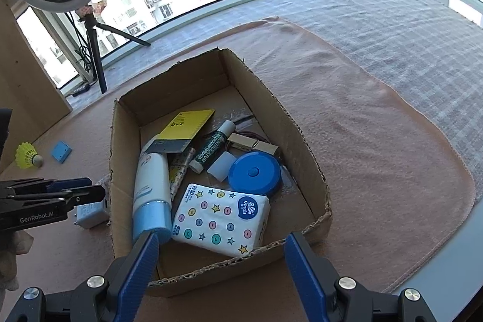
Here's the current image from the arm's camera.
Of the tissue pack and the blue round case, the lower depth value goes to the tissue pack.
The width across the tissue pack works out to 52 mm.
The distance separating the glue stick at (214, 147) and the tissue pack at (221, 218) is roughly 96 mm.
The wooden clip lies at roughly 240 mm from the camera.
